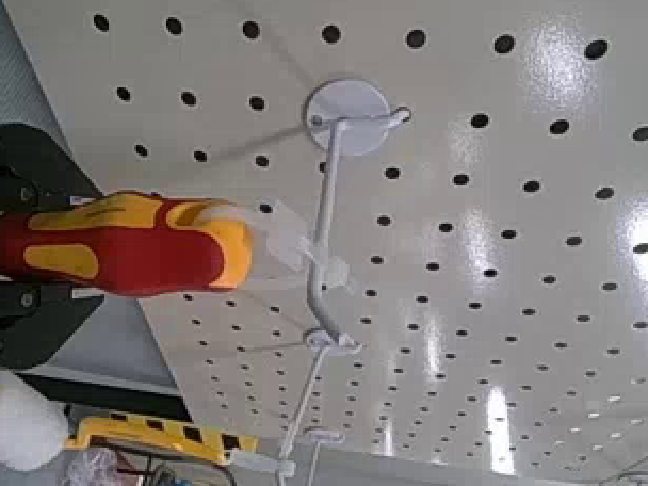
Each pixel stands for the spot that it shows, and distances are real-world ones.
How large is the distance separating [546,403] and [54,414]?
33.8cm

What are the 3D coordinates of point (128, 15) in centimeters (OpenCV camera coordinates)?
(-7.2, -8.4, 16.6)

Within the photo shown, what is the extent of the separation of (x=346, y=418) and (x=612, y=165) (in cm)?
30.2

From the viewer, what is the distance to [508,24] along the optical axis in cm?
15.5

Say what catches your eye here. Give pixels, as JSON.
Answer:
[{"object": "wire hook", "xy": [320, 290]}, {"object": "handle", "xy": [50, 244]}]

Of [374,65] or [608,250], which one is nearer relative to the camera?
[374,65]

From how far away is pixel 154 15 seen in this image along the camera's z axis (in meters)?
0.165

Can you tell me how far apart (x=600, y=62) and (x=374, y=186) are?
0.303ft

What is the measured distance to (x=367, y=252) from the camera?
243 mm

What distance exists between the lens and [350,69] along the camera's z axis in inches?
6.76

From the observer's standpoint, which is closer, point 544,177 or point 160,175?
point 544,177

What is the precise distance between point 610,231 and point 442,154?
8.7 centimetres

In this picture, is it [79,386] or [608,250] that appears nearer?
[608,250]

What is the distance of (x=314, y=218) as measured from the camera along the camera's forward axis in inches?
9.04

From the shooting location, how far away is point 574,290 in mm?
246

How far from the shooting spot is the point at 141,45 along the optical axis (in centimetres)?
17.3

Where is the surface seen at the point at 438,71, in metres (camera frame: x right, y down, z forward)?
(0.040, -0.061, 0.169)

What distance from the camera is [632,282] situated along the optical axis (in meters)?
0.236
